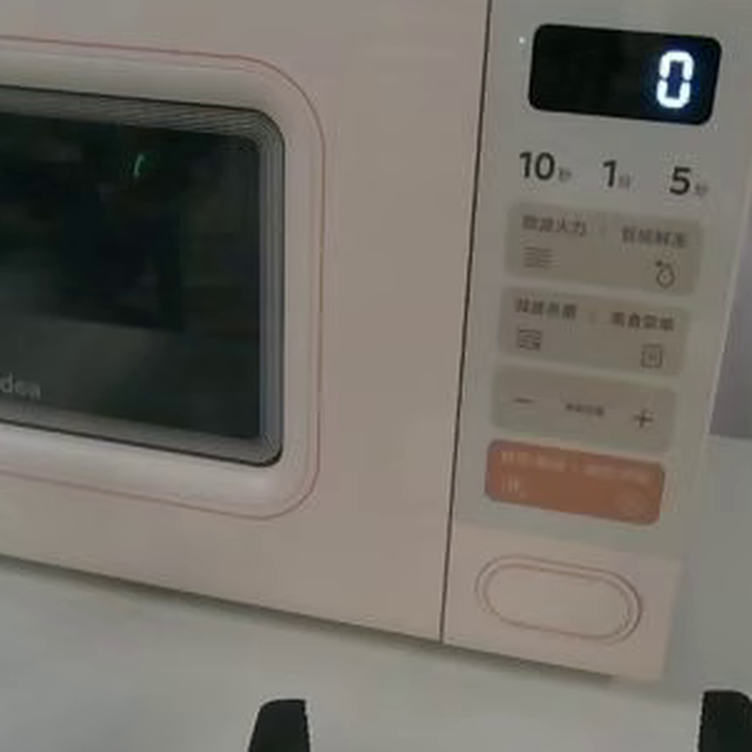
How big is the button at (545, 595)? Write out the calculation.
True size: about 5.7 cm
Edges: (477, 584), (637, 611)
Apparent size = sqrt((637 - 477)^2 + (611 - 584)^2) = 162 px
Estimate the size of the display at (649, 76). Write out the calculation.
True size: about 5.1 cm
Edges: (533, 66), (715, 82)
Apparent size = sqrt((715 - 533)^2 + (82 - 66)^2) = 183 px
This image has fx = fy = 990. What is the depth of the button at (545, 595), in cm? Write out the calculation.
Depth = focal length * true size / apparent size = 990 * 5.7 / 162 = 34.8 cm
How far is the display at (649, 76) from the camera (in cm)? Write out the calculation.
Depth = focal length * true size / apparent size = 990 * 5.1 / 183 = 27.6 cm
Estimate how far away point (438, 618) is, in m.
0.36
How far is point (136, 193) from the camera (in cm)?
33.0
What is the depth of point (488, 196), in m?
0.30
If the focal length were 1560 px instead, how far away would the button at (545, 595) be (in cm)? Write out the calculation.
Depth = focal length * true size / apparent size = 1560 * 5.7 / 162 = 54.9 cm
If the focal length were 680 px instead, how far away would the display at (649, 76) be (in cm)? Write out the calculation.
Depth = focal length * true size / apparent size = 680 * 5.1 / 183 = 19.0 cm
